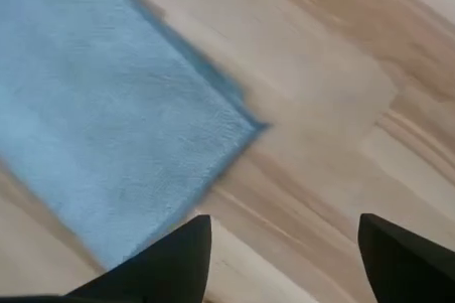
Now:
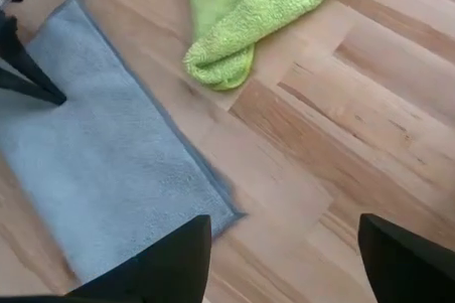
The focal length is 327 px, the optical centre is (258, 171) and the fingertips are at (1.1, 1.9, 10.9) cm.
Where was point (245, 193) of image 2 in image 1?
[267, 89]
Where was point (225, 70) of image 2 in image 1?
out of view
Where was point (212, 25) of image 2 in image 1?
out of view
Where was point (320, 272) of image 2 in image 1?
[375, 191]
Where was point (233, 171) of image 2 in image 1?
[248, 61]
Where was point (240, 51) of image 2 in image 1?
out of view
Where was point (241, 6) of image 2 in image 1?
out of view
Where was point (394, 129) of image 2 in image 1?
out of view
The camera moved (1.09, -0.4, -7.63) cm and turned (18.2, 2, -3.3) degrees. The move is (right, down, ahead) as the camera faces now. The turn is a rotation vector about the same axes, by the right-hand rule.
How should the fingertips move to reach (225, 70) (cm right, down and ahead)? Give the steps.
Same point in image 1: out of view, so can't triangulate
Depth ~ 28.4 cm
Right of the camera = (x - centre x) * depth / focal length = (225 - 258) * 28.4 / 327 = -2.9 cm
Down from the camera = (y - centre y) * depth / focal length = (70 - 171) * 28.4 / 327 = -8.8 cm
Offset = (right, down, depth) - fingertips = (-2.9, -8.8, 28.4) - (1.1, 1.9, 10.9) = (-4.0, -10.7, 17.5) cm
Would the fingertips close on that exact spot? no
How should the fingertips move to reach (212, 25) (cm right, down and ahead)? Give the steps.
Same point in image 1: out of view, so can't triangulate
Depth ~ 28.4 cm
Right of the camera = (x - centre x) * depth / focal length = (212 - 258) * 28.4 / 327 = -4.0 cm
Down from the camera = (y - centre y) * depth / focal length = (25 - 171) * 28.4 / 327 = -12.7 cm
Offset = (right, down, depth) - fingertips = (-4.0, -12.7, 28.4) - (1.1, 1.9, 10.9) = (-5.1, -14.6, 17.5) cm
Would the fingertips close on that exact spot? no
